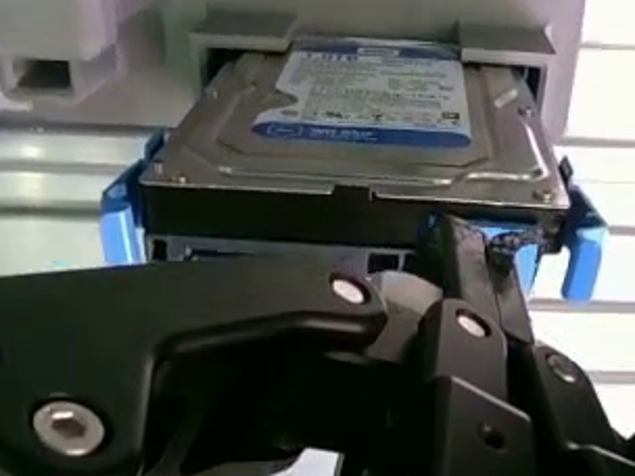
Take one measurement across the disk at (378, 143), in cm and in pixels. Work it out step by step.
Physical size: about 10.0 cm
Opposite edges: (169, 136), (551, 149)
Size in the image = sqrt((551 - 169)^2 + (149 - 136)^2) = 382 px
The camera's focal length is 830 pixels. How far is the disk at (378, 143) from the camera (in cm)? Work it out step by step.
Depth = focal length * physical size / size in the image = 830 * 10.0 / 382 = 21.7 cm
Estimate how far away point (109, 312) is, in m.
0.089
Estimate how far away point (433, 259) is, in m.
0.153
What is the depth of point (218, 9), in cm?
31.3
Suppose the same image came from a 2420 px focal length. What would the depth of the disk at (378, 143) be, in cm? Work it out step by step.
Depth = focal length * physical size / size in the image = 2420 * 10.0 / 382 = 63.4 cm
